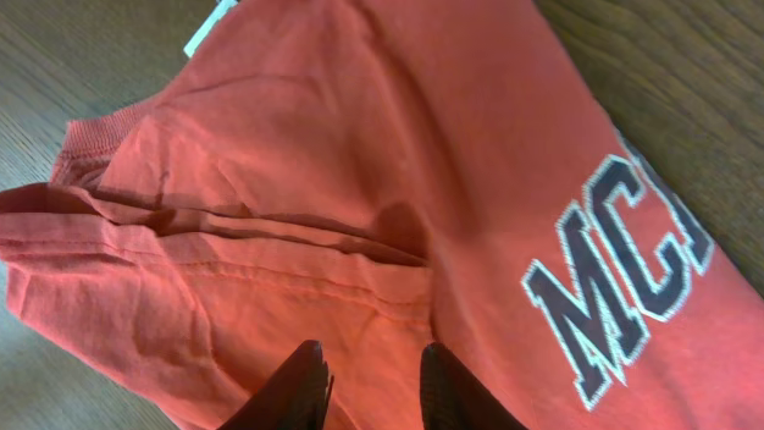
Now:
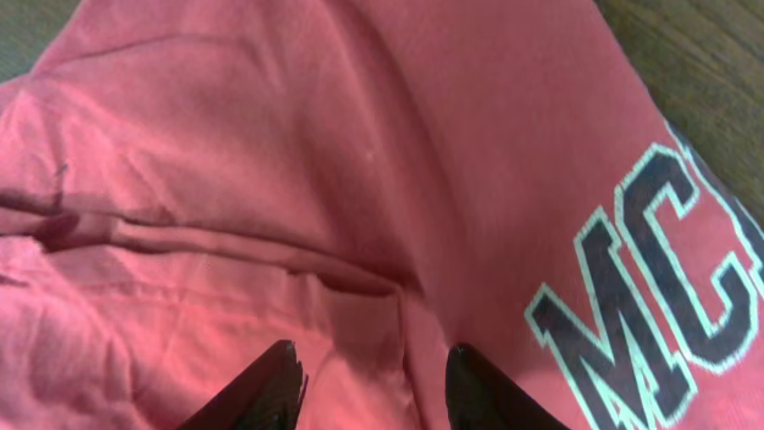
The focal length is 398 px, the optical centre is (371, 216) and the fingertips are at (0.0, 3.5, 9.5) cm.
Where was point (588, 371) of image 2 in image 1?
[570, 326]
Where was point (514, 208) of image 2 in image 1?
[512, 202]
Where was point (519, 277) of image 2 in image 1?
[516, 254]
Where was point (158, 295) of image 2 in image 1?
[236, 272]
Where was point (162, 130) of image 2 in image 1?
[248, 145]
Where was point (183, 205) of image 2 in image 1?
[258, 202]
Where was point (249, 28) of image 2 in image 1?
[314, 70]
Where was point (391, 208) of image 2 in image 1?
[420, 203]
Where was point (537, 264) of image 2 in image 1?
[530, 243]
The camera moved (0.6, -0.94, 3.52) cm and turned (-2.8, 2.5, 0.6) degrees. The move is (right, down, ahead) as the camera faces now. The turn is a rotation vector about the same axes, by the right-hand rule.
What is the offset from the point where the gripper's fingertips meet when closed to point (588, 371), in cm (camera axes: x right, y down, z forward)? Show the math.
Same point in image 1: (570, 326)
Lens distortion: small
Corrected for the turn = (570, 326) rotated by (2.8, -2.5, -0.6) degrees = (548, 301)
Disparity in y = 301 - 371 = -70 px
Pixels from centre = 301 - 216 = 85 px
Depth = (focal length × move down - pixels from centre × move ahead) / disparity = (398 × (-0.94) - 85 × 3.52) / (-70) = (-374.12 - 299.2) / (-70) = -673.32 / (-70) = 9.6 cm
Right of the camera = (x - centre x) × depth / focal length = (588 - 371) × 9.6 / 398 = 5.2 cm
Down from the camera = (y - centre y) × depth / focal length = (371 - 216) × 9.6 / 398 = 3.7 cm
Offset = (right, down, depth) - fingertips = (5.2, 3.7, 9.6) - (0.0, 3.5, 9.5) = (5.2, 0.2, 0.1) cm
Between the fingers? no
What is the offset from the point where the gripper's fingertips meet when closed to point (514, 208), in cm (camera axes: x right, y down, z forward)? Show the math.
Same point in image 1: (512, 202)
Lens distortion: small
Corrected for the turn = (512, 202) rotated by (2.8, -2.5, -0.6) degrees = (493, 181)
Disparity in y = 181 - 208 = -27 px
Pixels from centre = 181 - 216 = -35 px
Depth = (focal length × move down - pixels from centre × move ahead) / disparity = (398 × (-0.94) - (-35) × 3.52) / (-27) = (-374.12 - (-123.2)) / (-27) = -250.92 / (-27) = 9.3 cm
Right of the camera = (x - centre x) × depth / focal length = (514 - 371) × 9.3 / 398 = 3.3 cm
Down from the camera = (y - centre y) × depth / focal length = (208 - 216) × 9.3 / 398 = -0.2 cm
Offset = (right, down, depth) - fingertips = (3.3, -0.2, 9.3) - (0.0, 3.5, 9.5) = (3.3, -3.7, -0.2) cm
Between the fingers? no
